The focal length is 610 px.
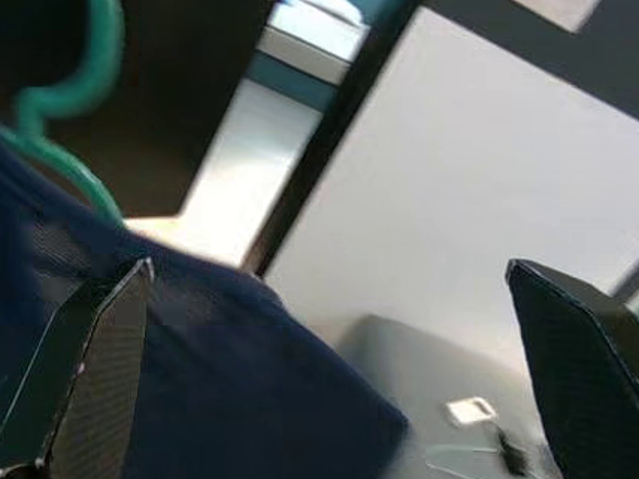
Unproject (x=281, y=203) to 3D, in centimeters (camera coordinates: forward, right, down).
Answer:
(133.8, -8.7, -8.4)

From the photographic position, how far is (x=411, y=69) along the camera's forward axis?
44.47 inches

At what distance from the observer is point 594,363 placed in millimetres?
86

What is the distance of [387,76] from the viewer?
113.3 centimetres

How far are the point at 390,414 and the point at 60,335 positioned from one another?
13.4 centimetres

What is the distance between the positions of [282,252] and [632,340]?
4.077 ft

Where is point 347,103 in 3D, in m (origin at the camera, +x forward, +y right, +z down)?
(1.183, 0.054, -0.274)

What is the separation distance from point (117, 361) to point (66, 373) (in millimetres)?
15

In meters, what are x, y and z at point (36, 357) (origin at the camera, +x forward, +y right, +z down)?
(0.078, -0.037, 0.016)

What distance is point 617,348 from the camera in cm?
8.3

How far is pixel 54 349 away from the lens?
0.079m

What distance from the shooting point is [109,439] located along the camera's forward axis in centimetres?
8.4

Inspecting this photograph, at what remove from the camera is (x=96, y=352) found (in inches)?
3.20

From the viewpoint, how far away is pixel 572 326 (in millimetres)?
92

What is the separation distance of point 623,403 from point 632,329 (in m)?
0.012

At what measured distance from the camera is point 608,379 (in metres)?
0.083
